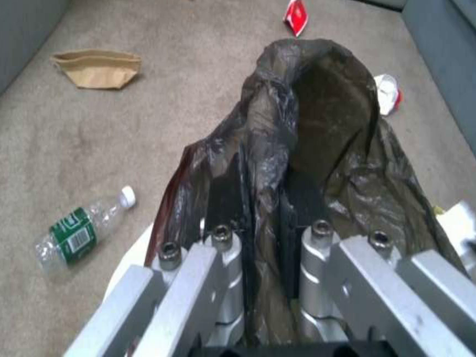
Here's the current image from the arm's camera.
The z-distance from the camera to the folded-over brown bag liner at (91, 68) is 0.729 m.
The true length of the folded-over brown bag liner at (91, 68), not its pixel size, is 0.202 m.
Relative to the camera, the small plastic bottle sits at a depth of 0.461 m.
